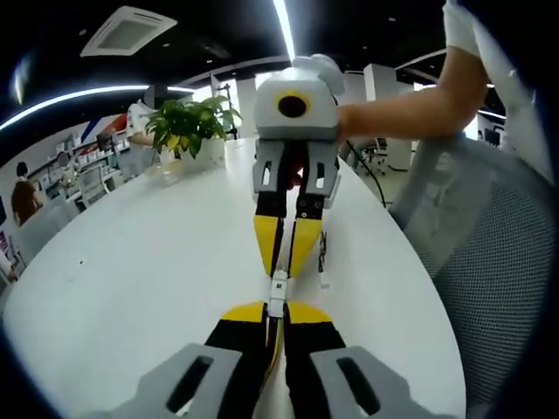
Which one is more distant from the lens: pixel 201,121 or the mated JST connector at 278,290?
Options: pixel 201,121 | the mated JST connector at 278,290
pixel 201,121

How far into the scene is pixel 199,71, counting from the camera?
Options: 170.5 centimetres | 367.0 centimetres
367.0 centimetres

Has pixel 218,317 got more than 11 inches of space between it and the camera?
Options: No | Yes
No

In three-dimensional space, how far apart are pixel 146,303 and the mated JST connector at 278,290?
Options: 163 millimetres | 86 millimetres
163 millimetres

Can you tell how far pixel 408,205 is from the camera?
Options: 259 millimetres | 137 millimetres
259 millimetres

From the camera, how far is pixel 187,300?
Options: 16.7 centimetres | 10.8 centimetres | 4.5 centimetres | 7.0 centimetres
16.7 centimetres

